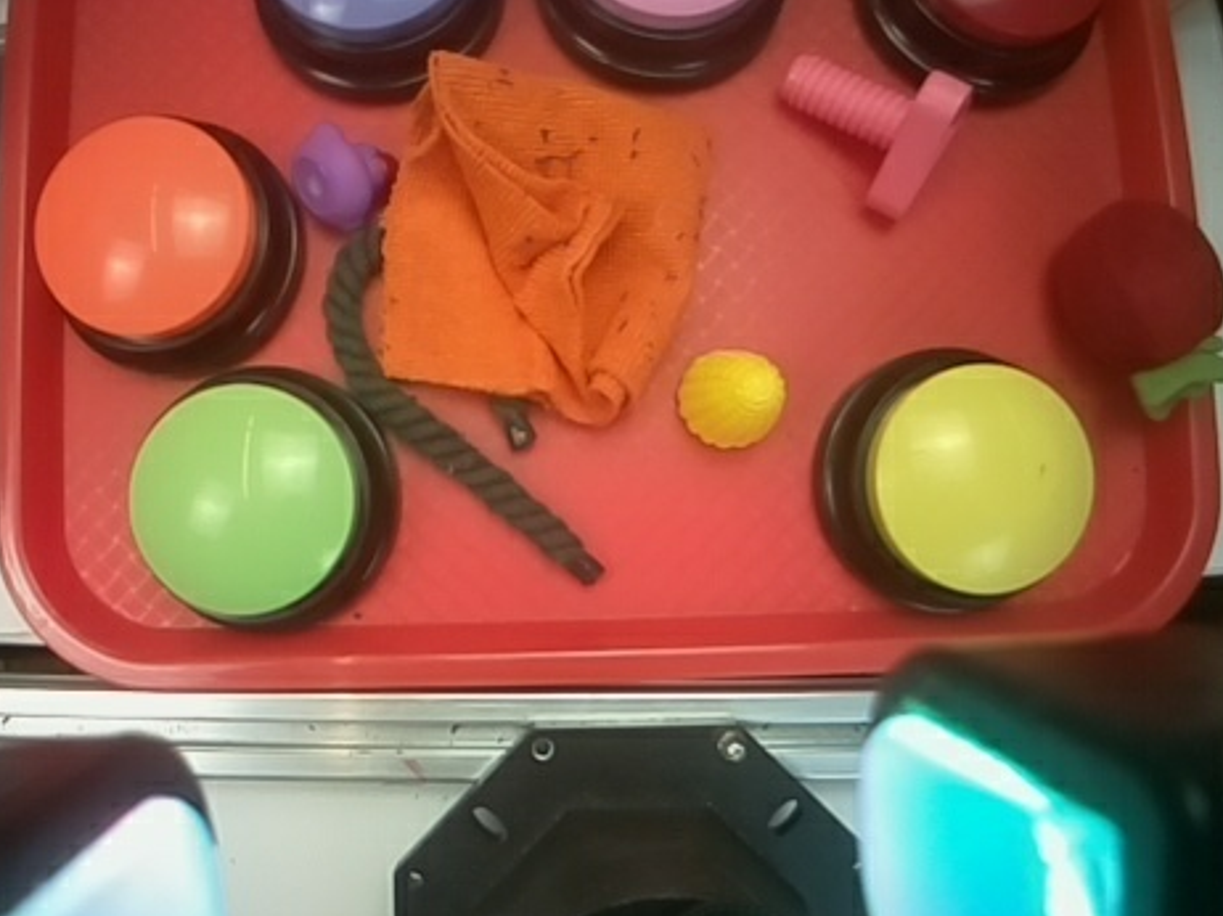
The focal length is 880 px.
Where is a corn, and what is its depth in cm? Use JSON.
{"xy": [731, 398], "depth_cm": 27.4}
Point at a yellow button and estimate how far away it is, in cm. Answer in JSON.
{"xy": [975, 480], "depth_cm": 26.0}
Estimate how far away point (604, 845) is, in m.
0.26
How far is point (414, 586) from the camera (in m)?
0.30
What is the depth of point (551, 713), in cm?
29.3
